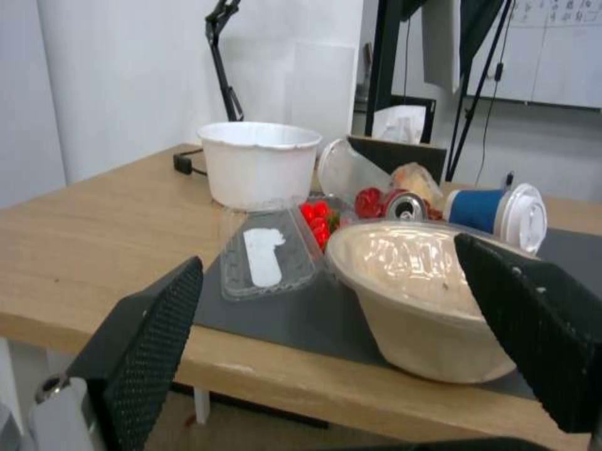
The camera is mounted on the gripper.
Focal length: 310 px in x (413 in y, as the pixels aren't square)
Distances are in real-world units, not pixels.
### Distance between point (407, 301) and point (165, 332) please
Estimated: 150 mm.

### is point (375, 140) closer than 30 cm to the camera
no

